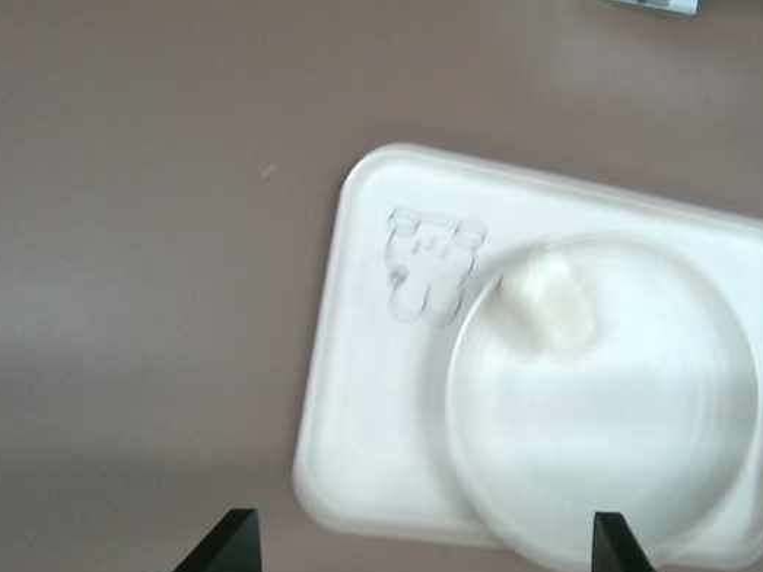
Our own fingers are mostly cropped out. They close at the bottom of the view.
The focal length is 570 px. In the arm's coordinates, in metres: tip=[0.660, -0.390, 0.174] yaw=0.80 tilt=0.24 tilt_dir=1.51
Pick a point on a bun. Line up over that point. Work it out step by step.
Bun: at (547, 301)
Going straight down, the gripper lands at: (392, 458)
Offset right in the image ≈ 0.080 m
Offset up in the image ≈ 0.087 m
Image right, in the arm's axes = (cos(yaw), sin(yaw)) = (cos(0.80), sin(0.80)) = (0.697, 0.717)
Image up, in the arm's axes = (-sin(yaw), cos(yaw)) = (-0.717, 0.697)
Move = offset right × image right + offset up × image up = 0.080 × (0.697, 0.717) + 0.087 × (-0.717, 0.697) = (-0.007, 0.118) m
Goal = tip + move = (0.660, -0.390) + (-0.007, 0.118) = (0.653, -0.272) m
Length of the move = √((-0.007)² + 0.118²) = 0.118 m
Lined up before the move (within 0.02 m)? 0.118 ≥ 0.02, so no
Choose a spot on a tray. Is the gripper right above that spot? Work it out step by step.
Tray: at (374, 413)
Going straight down, the gripper lands at: (392, 458)
Offset right in the image ≈ -0.010 m
Offset up in the image ≈ 0.027 m
Image right, in the arm's axes = (cos(yaw), sin(yaw)) = (cos(0.80), sin(0.80)) = (0.697, 0.717)
Image up, in the arm's axes = (-sin(yaw), cos(yaw)) = (-0.717, 0.697)
Move = offset right × image right + offset up × image up = -0.010 × (0.697, 0.717) + 0.027 × (-0.717, 0.697) = (-0.026, 0.012) m
Goal = tip + move = (0.660, -0.390) + (-0.026, 0.012) = (0.634, -0.378) m
Length of the move = √((-0.026)² + 0.012²) = 0.029 m
Lined up (within 0.02 m)? 0.029 ≥ 0.02, so no
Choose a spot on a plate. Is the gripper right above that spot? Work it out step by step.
Plate: at (619, 429)
Going straight down, the gripper lands at: (392, 458)
Offset right in the image ≈ 0.144 m
Offset up in the image ≈ 0.011 m
Image right, in the arm's axes = (cos(yaw), sin(yaw)) = (cos(0.80), sin(0.80)) = (0.697, 0.717)
Image up, in the arm's axes = (-sin(yaw), cos(yaw)) = (-0.717, 0.697)
Move = offset right × image right + offset up × image up = 0.144 × (0.697, 0.717) + 0.011 × (-0.717, 0.697) = (0.092, 0.111) m
Goal = tip + move = (0.660, -0.390) + (0.092, 0.111) = (0.752, -0.279) m
Length of the move = √(0.092² + 0.111²) = 0.144 m
Lined up (within 0.02 m)? 0.144 ≥ 0.02, so no
